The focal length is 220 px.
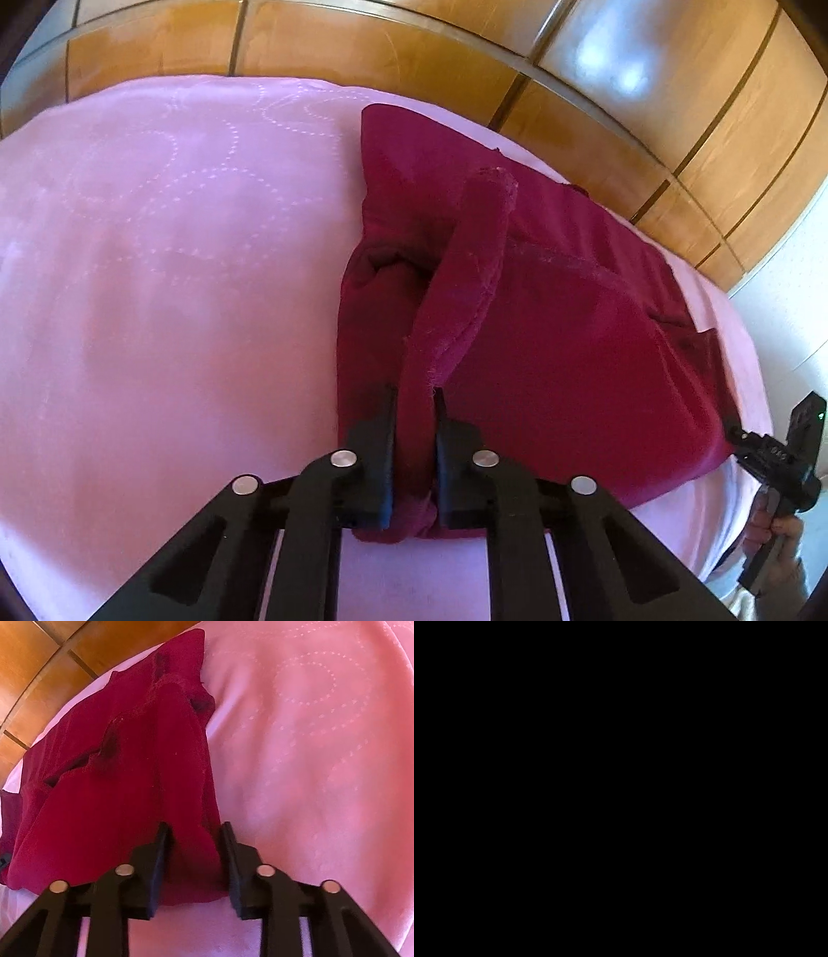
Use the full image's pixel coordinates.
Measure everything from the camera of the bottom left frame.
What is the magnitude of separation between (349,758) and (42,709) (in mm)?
675

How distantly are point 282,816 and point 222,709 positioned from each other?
0.105 meters

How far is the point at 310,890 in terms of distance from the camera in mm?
73

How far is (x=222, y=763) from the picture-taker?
5.85 inches

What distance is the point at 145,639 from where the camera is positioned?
37.1cm

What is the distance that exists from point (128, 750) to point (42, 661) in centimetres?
46.8

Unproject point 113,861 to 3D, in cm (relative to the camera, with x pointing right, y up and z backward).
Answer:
(-6.1, -4.9, -13.2)

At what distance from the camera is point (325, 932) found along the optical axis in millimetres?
55

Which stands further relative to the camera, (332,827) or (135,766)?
(135,766)

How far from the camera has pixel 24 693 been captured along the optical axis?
0.406 m

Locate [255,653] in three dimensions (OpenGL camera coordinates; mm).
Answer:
(54, 141, -199)

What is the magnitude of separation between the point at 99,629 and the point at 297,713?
44.2 cm

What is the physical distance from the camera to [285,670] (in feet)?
0.544

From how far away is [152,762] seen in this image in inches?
5.84

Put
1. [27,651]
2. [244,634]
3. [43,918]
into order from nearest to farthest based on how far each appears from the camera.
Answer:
1. [43,918]
2. [244,634]
3. [27,651]

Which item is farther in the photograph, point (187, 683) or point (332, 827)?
point (187, 683)

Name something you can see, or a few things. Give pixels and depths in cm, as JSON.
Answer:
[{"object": "pink bedspread", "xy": [337, 750], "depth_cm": 11.3}]

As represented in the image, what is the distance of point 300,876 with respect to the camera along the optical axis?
3.72 inches
